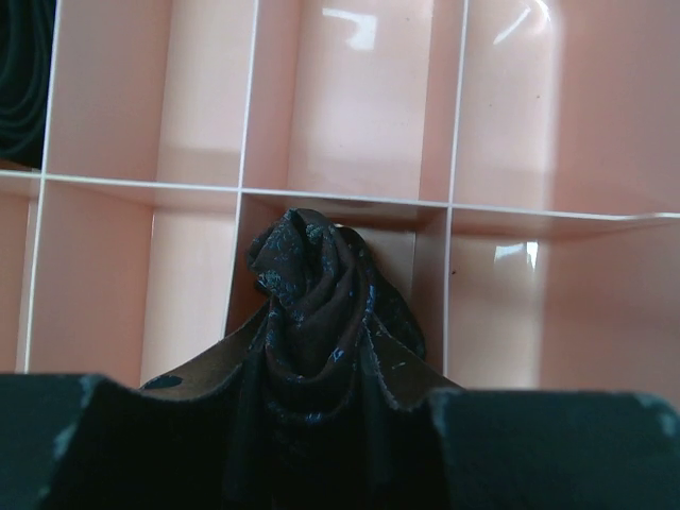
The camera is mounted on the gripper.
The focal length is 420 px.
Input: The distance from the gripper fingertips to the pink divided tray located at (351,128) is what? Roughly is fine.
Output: Measured at the fingertips, my distance to the pink divided tray located at (351,128) is 8 centimeters.
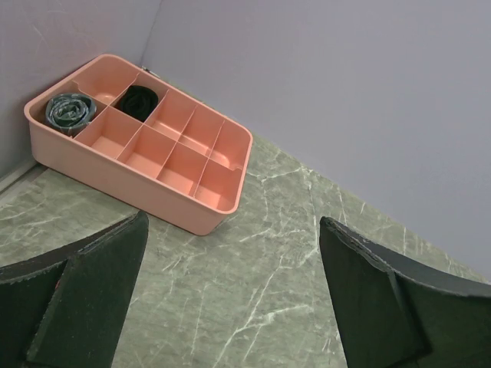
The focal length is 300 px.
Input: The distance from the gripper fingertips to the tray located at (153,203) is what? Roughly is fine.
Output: Measured at the fingertips, my distance to the tray located at (153,203) is 32 centimeters.
